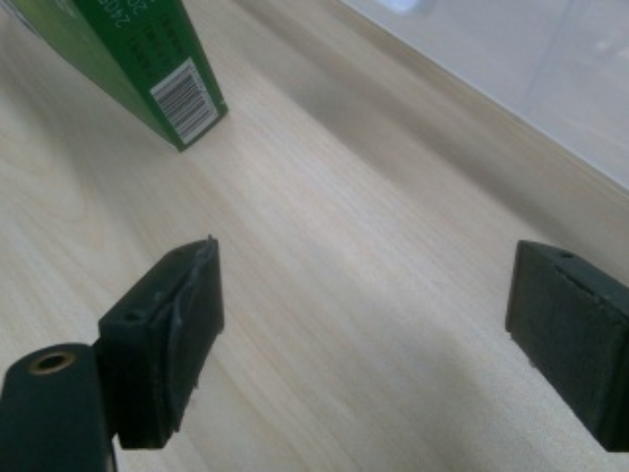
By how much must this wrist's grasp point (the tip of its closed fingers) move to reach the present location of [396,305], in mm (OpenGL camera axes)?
(15, -16, -26)

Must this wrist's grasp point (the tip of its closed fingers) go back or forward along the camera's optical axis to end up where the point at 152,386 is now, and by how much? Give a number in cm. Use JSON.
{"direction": "back", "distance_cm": 4.7}

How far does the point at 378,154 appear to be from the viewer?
16.3cm

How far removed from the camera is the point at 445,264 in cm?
14.2

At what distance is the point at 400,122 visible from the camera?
0.17m

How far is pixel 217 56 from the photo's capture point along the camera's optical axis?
7.66 inches

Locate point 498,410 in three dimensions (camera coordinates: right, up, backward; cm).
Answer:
(5.4, -5.1, -12.2)

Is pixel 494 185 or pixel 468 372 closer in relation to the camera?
pixel 468 372

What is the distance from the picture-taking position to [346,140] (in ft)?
0.55

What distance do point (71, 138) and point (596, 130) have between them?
211mm

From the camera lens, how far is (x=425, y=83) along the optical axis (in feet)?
0.57

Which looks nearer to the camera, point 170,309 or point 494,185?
point 170,309

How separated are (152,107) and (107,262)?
0.06 metres

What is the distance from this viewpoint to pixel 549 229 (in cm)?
14.3

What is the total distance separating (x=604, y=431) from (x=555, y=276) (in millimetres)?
27

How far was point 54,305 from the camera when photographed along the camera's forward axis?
0.496ft

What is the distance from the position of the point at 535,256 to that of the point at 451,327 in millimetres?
52

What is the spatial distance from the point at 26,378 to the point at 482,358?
116 millimetres

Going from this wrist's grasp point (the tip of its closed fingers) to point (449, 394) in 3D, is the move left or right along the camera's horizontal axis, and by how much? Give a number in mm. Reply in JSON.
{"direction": "right", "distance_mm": 28}

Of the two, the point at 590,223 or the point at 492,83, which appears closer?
the point at 590,223

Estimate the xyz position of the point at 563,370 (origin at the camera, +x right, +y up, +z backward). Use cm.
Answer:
(4.7, -2.5, -7.9)

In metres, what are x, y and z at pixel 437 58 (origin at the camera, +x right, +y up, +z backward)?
(0.053, 0.076, -0.181)

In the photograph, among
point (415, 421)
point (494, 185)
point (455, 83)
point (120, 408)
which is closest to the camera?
point (120, 408)

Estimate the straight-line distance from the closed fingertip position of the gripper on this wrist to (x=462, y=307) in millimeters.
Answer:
46

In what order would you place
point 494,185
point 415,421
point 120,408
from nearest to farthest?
point 120,408
point 415,421
point 494,185

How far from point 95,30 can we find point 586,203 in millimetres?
165

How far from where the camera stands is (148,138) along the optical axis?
0.18 m
